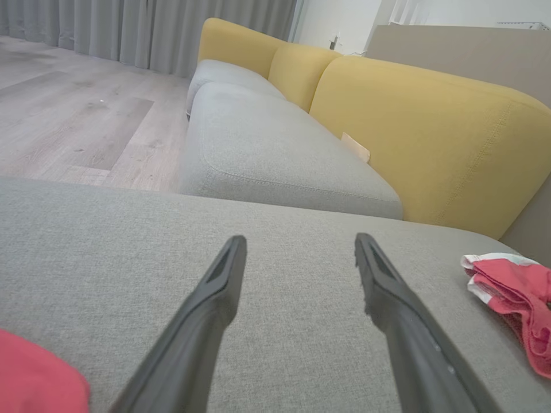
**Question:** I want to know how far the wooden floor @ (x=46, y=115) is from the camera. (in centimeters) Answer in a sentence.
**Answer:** I'd estimate 141.3 cm.

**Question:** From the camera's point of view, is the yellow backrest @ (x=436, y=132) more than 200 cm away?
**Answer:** No

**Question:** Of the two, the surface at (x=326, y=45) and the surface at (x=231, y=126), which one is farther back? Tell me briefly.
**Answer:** Farther: the surface at (x=326, y=45)

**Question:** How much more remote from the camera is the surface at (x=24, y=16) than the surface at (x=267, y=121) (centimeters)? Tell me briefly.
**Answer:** Just about 189.1 cm.

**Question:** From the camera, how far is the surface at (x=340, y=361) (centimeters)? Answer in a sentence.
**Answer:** It's about 20.5 cm away.

